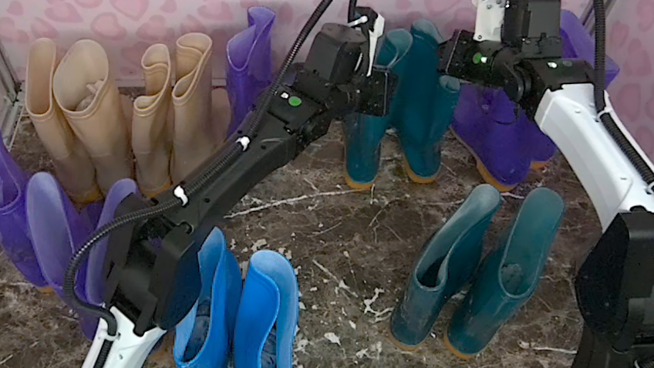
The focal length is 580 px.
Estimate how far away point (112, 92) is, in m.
0.88
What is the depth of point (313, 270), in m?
0.96
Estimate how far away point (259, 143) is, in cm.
64.0
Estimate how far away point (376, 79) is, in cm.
79.3
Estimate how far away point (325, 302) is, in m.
0.93
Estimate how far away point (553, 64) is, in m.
0.66
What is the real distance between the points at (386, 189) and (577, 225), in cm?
33.1
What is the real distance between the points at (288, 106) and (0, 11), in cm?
73.0
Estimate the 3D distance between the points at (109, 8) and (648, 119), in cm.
101.0
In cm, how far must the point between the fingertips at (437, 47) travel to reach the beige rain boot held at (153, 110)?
45.4
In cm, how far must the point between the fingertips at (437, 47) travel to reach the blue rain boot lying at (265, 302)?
50.0
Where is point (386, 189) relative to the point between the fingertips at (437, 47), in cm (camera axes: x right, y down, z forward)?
-4.7, 24.0, 14.9
